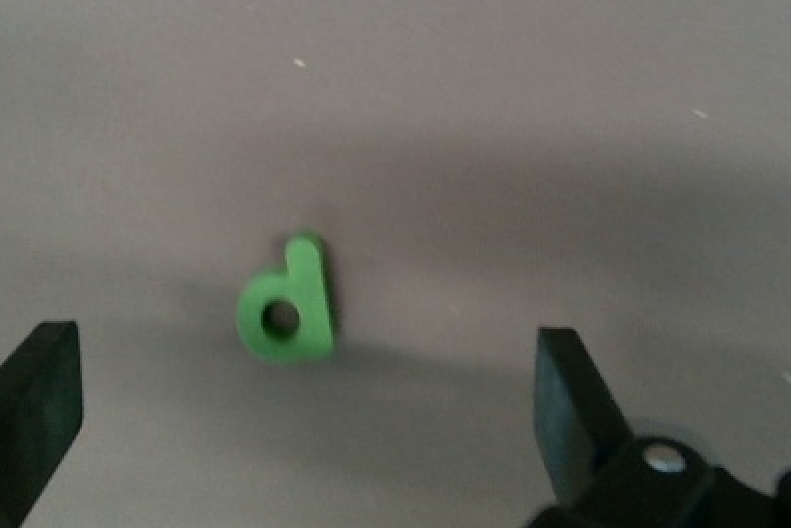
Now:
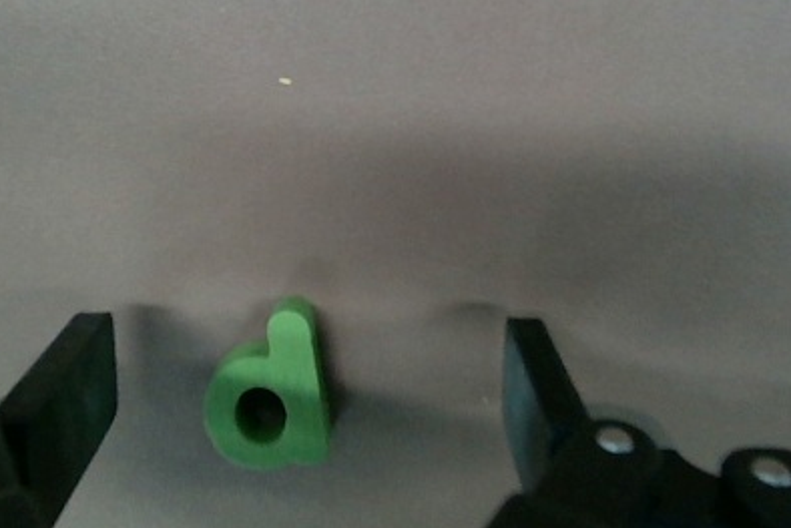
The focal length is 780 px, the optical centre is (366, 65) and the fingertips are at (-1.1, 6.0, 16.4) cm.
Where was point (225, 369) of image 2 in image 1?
[252, 284]
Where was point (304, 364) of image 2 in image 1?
[315, 283]
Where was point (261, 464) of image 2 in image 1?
[281, 360]
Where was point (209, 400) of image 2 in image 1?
[240, 307]
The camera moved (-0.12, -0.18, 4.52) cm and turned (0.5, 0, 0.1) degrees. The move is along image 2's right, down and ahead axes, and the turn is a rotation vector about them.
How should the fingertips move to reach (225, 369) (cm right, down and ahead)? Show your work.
In image 1: (252, 284)
Lens distortion: small
Corrected for the turn = (252, 284) rotated by (-0.5, 0, -0.1) degrees = (252, 292)
Shift in y = 292 - 369 = -77 px
Pixels from centre = 292 - 65 = 227 px
Depth = (focal length * move down - pixels from centre * move ahead) / shift = (780 * (-0.18) - 227 * 4.52) / (-77) = (-140.4 - 1026.04) / (-77) = -1166.44 / (-77) = 15.1 cm
Right of the camera = (x - centre x) * depth / focal length = (225 - 366) * 15.1 / 780 = -2.7 cm
Down from the camera = (y - centre y) * depth / focal length = (369 - 65) * 15.1 / 780 = 5.9 cm
Offset = (right, down, depth) - fingertips = (-2.7, 5.9, 15.1) - (-1.1, 6.0, 16.4) = (-1.6, -0.1, -1.3) cm
If I closed now, would that point be between the fingertips? yes
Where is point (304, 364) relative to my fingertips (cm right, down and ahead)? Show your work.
In image 1: (315, 283)
Lens distortion: small
Corrected for the turn = (315, 283) rotated by (-0.5, 0, -0.1) degrees = (315, 290)
Shift in y = 290 - 364 = -74 px
Pixels from centre = 290 - 65 = 225 px
Depth = (focal length * move down - pixels from centre * move ahead) / shift = (780 * (-0.18) - 225 * 4.52) / (-74) = (-140.4 - 1017) / (-74) = -1157.4 / (-74) = 15.6 cm
Right of the camera = (x - centre x) * depth / focal length = (304 - 366) * 15.6 / 780 = -1.2 cm
Down from the camera = (y - centre y) * depth / focal length = (364 - 65) * 15.6 / 780 = 6.0 cm
Offset = (right, down, depth) - fingertips = (-1.2, 6.0, 15.6) - (-1.1, 6.0, 16.4) = (-0.1, 0.0, -0.8) cm
If I closed now, would that point be between the fingertips? yes
